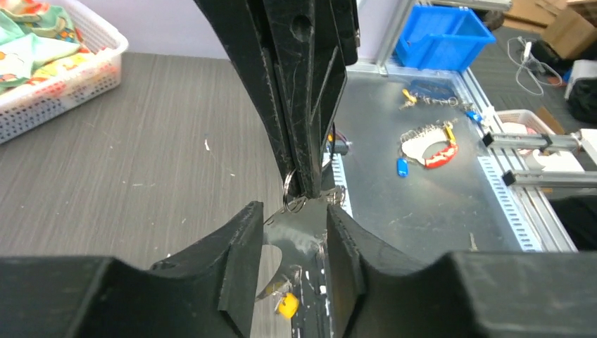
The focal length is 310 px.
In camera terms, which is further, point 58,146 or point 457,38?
point 457,38

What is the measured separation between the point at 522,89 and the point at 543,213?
2.262 metres

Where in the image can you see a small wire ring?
(290, 201)

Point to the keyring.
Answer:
(298, 236)

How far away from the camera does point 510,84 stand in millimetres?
2391

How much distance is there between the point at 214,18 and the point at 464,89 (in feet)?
2.985

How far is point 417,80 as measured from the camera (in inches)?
33.44

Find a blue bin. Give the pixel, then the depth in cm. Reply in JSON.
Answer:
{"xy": [439, 36], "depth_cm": 78.8}

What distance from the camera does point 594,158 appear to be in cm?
73.4

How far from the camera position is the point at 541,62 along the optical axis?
2654 mm

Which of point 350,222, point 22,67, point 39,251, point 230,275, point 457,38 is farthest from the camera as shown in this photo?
point 457,38

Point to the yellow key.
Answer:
[287, 305]

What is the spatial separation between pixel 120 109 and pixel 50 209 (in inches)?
9.51

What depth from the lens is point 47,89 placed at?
1.755 feet

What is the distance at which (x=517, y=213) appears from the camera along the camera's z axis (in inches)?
25.17

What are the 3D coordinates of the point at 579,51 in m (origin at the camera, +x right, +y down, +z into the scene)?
(2.316, -0.984, 2.488)

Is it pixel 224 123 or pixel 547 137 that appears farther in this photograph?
pixel 547 137

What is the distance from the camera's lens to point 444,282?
3.6 cm

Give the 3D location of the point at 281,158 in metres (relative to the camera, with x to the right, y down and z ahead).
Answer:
(-0.008, -0.006, 0.147)

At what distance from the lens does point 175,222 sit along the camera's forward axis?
521 mm
